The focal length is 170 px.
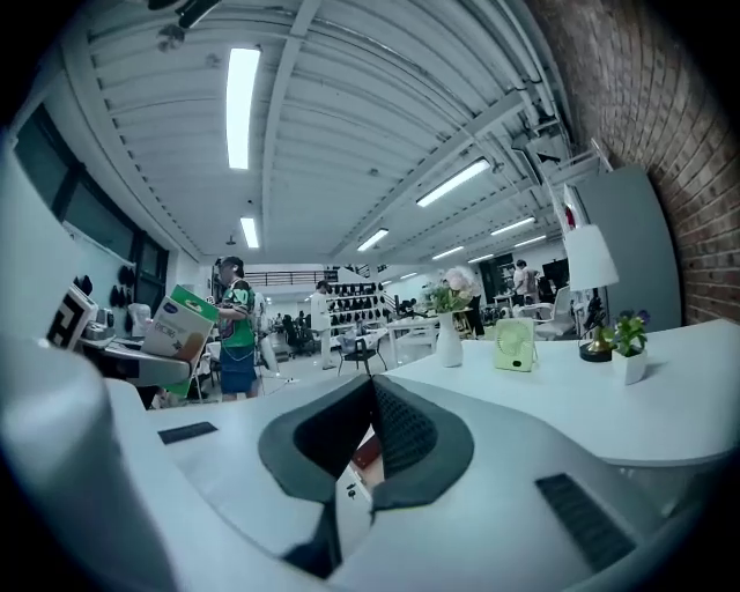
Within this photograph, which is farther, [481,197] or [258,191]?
[481,197]

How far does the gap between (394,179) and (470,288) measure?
2.529m

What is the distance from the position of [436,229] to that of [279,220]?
11.695 feet

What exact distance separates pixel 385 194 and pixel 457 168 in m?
1.224

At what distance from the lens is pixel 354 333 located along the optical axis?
7.430 ft

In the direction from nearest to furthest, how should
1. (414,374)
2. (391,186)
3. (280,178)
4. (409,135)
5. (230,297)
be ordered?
(414,374)
(230,297)
(409,135)
(280,178)
(391,186)

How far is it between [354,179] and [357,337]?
2.238 meters

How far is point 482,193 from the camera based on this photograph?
2.799m

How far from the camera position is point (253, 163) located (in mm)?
1615

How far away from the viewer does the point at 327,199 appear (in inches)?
105.60

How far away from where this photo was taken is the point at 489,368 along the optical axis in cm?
48.5

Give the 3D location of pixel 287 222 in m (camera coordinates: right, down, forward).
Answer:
(-1.681, -1.369, 3.127)

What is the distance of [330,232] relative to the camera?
3.928 meters

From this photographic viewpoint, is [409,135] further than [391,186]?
No

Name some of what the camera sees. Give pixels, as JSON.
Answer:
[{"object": "box", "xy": [178, 326]}]

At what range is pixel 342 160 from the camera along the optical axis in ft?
6.244

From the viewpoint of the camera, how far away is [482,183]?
2.479m

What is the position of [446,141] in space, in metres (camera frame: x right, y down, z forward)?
(0.915, -1.854, 1.669)
